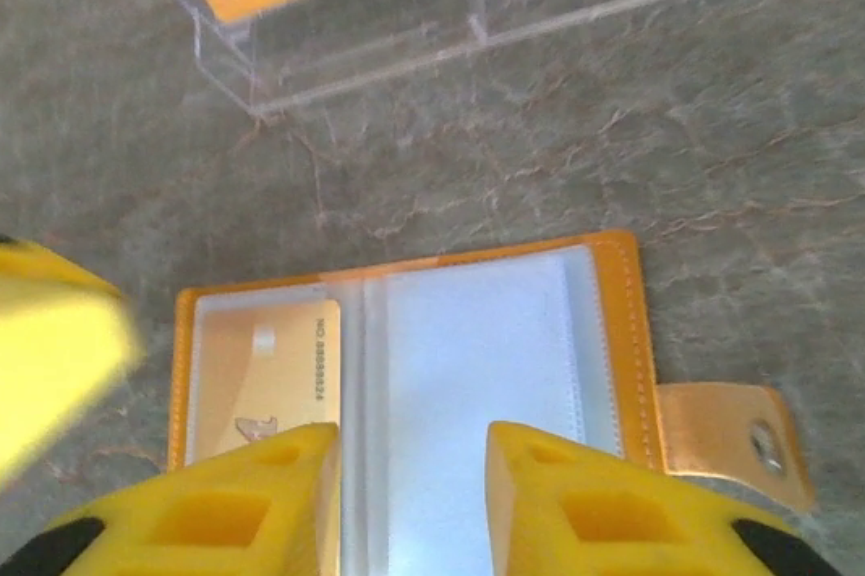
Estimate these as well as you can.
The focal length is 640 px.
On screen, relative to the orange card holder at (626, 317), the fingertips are lower.
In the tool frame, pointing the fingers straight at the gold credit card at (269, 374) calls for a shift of 4.7 centimeters to the left and 6.3 centimeters down.
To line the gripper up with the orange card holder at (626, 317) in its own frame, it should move 5.5 centimeters to the right and 2.3 centimeters down.
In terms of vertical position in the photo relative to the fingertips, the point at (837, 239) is further up.
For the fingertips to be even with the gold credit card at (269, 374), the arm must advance 9.3 centimeters.
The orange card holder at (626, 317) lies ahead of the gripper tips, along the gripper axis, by 6.7 centimeters.
